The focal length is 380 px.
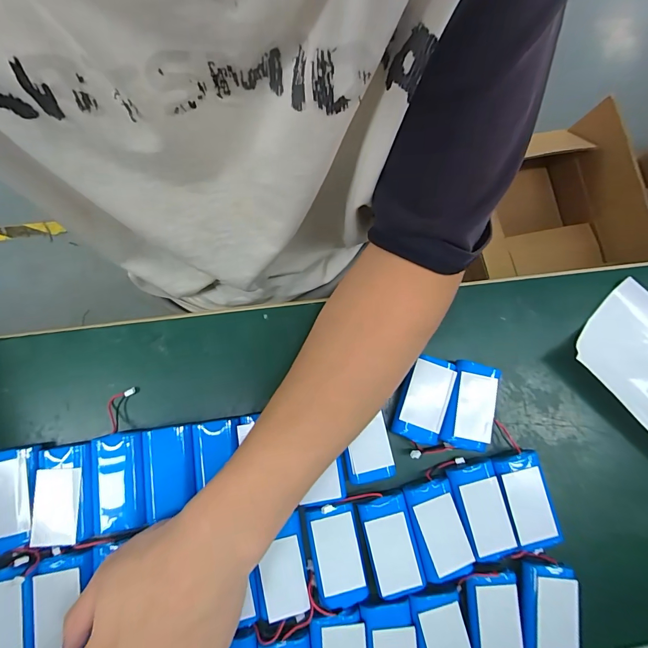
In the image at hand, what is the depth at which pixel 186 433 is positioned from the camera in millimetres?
286

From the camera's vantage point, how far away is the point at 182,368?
0.31 metres

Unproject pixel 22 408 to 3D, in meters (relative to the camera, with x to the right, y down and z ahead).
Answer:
(-0.239, 0.067, 0.298)

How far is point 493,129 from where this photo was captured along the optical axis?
214mm

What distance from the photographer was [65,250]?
1.01 meters

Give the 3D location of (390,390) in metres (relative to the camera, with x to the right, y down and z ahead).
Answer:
(0.046, 0.046, 0.258)

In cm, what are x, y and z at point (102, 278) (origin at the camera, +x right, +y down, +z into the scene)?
(-59.9, -12.2, 101.4)

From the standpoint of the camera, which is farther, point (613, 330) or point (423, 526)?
point (613, 330)

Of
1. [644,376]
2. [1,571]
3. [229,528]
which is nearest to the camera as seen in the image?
[229,528]

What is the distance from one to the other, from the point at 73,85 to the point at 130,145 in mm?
42

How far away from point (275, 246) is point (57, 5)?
21.1cm

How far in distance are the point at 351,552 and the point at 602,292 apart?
30.9 cm

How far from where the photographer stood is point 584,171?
807 millimetres

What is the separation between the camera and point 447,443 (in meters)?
0.30

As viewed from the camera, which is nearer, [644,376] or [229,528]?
[229,528]

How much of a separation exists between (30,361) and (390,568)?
0.32 m

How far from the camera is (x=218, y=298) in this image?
46.3cm

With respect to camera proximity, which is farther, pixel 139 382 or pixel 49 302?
pixel 49 302

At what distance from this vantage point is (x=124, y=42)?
178 mm

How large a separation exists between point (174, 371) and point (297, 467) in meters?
0.14

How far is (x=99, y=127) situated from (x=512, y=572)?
408mm

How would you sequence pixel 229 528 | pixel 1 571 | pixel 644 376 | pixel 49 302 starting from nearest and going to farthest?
pixel 229 528 → pixel 1 571 → pixel 644 376 → pixel 49 302

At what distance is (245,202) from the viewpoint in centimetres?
30.6
